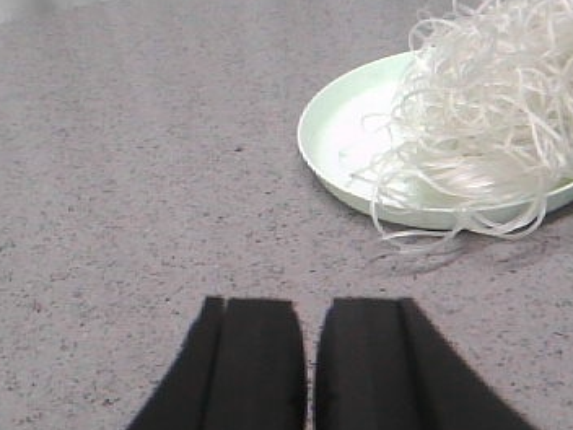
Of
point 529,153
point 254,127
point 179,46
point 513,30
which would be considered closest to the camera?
point 529,153

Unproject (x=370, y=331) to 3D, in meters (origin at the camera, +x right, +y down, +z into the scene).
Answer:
(0.011, 0.015, 0.107)

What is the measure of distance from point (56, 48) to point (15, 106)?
10.8 cm

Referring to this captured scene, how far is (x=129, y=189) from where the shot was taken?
48.1 centimetres

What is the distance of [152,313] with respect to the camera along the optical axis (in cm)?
38.9

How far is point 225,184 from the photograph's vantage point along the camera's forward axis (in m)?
0.47

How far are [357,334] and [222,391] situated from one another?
22 millimetres

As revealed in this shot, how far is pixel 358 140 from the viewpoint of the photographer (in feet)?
1.58

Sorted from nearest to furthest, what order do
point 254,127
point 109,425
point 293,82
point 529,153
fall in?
1. point 109,425
2. point 529,153
3. point 254,127
4. point 293,82

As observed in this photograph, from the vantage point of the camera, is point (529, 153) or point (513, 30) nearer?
point (529, 153)

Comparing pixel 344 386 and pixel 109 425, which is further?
pixel 109 425

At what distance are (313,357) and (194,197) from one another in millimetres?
162

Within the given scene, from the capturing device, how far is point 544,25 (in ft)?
1.34

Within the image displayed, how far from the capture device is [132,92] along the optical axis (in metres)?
0.59

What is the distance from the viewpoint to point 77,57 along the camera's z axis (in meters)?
0.66

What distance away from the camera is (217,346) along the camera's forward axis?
10.2 cm

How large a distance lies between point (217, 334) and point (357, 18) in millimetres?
573

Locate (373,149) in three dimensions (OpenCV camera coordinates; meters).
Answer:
(0.052, -0.039, 0.472)

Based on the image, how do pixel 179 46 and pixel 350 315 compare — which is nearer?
pixel 350 315

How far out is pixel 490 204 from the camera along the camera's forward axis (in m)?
0.38

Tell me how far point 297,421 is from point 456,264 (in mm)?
303

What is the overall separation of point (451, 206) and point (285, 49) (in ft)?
0.88

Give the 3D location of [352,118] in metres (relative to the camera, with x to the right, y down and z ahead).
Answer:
(0.042, -0.061, 0.501)
